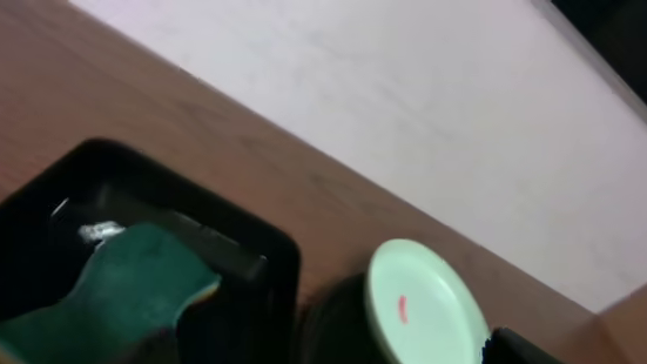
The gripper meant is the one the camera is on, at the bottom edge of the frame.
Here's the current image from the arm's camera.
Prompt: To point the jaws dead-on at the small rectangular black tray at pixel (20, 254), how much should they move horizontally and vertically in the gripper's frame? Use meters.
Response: You'd move 0.190 meters left and 0.052 meters down.

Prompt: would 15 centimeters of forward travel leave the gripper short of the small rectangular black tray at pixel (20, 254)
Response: Nope

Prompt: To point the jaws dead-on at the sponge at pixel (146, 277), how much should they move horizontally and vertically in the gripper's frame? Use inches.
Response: Move 4.6 inches left and 2.7 inches down.

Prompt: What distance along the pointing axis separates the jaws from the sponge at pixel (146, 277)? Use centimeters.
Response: 12.4 centimeters forward.

